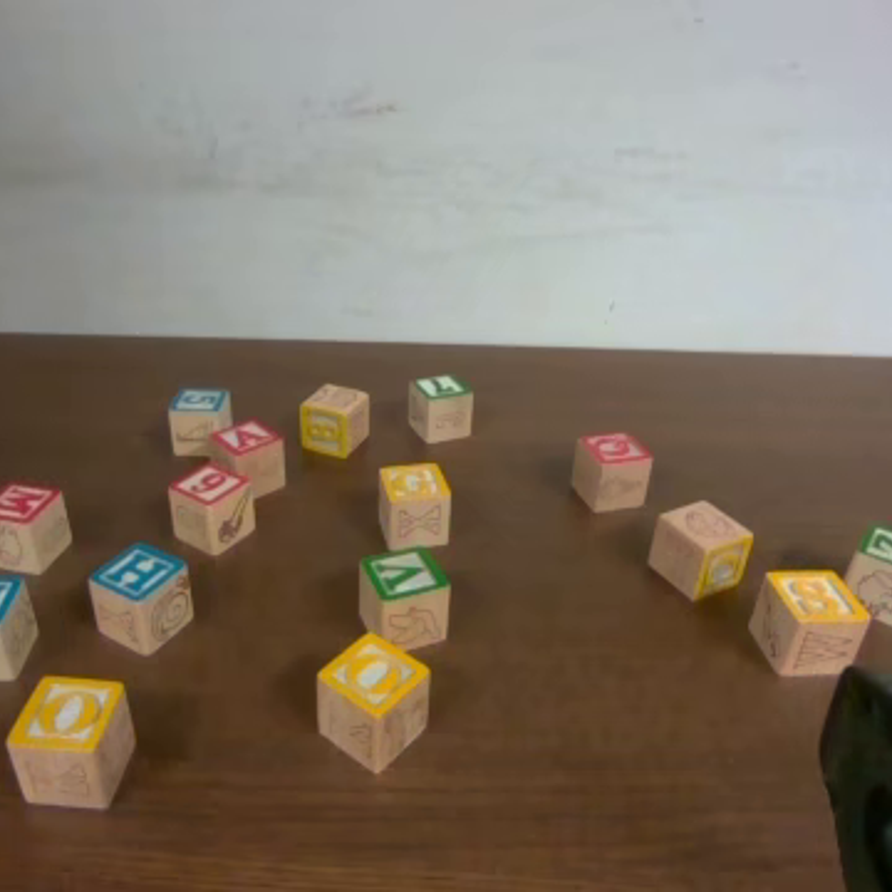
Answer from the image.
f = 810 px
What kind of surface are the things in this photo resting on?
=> They are resting on a dark brown tabletop with a wood-grain look.
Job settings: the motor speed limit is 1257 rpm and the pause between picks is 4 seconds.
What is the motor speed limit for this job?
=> 1257 rpm
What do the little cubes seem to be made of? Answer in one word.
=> Wood
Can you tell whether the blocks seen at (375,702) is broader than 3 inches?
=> no
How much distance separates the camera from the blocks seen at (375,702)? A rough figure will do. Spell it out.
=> eleven inches
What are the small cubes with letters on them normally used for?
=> They are normally used by children for stacking, playing and learning letters.
